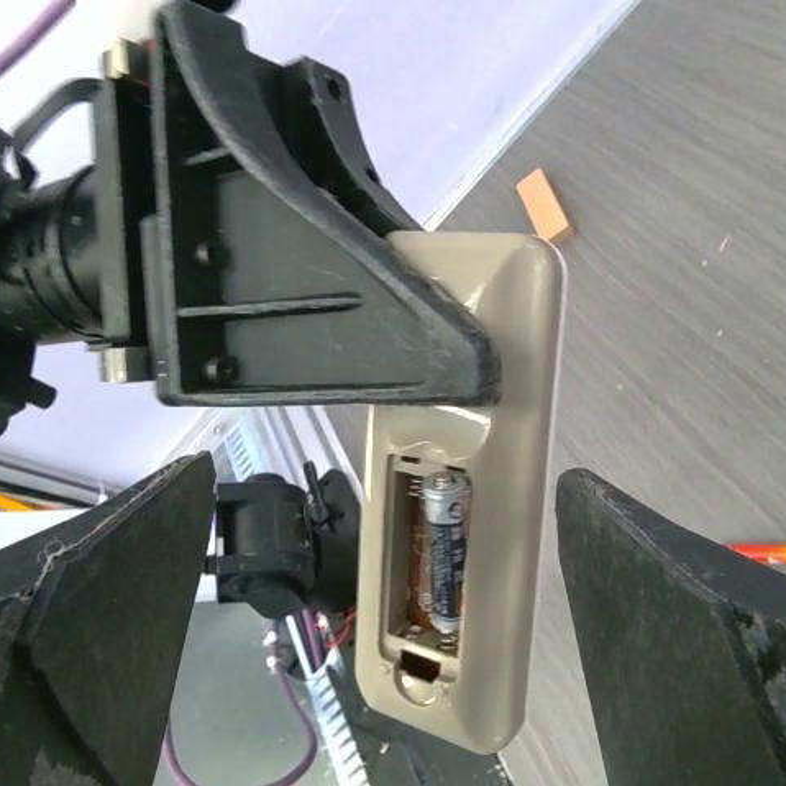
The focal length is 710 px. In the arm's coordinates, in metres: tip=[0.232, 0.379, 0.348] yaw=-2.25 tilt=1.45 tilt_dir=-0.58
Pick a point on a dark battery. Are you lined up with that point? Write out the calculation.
Dark battery: pixel (445, 550)
Spot straight below the gripper: (454, 512)
Error right in the image ~ -0.006 m
Error up in the image ~ -0.006 m
Image right, in the arm's axes = (cos(yaw), sin(yaw)) = (cos(-2.25), sin(-2.25)) = (-0.628, -0.778)
Image up, in the arm's axes = (-sin(yaw), cos(yaw)) = (0.778, -0.628)
Move = error right * image right + error up * image up = -0.006 * (-0.628, -0.778) + (-0.006) * (0.778, -0.628) = (-0.001, 0.008) m
Target = tip + move = (0.232, 0.379) + (-0.001, 0.008) = (0.231, 0.387) m
Length of the move = sqrt((-0.001)**2 + 0.008**2) = 0.008 m
Lined up (within 0.02 m)? 0.008 < 0.02, so yes
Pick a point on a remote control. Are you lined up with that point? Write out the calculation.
Remote control: pixel (522, 394)
Spot straight below the gripper: (454, 512)
Error right in the image ~ 0.024 m
Error up in the image ~ 0.019 m
Image right, in the arm's axes = (cos(yaw), sin(yaw)) = (cos(-2.25), sin(-2.25)) = (-0.628, -0.778)
Image up, in the arm's axes = (-sin(yaw), cos(yaw)) = (0.778, -0.628)
Move = error right * image right + error up * image up = 0.024 * (-0.628, -0.778) + 0.019 * (0.778, -0.628) = (0.000, -0.031) m
Target = tip + move = (0.232, 0.379) + (0.000, -0.031) = (0.232, 0.348) m
Length of the move = sqrt(0.000**2 + (-0.031)**2) = 0.031 m
Lined up (within 0.02 m)? 0.031 >= 0.02, so no
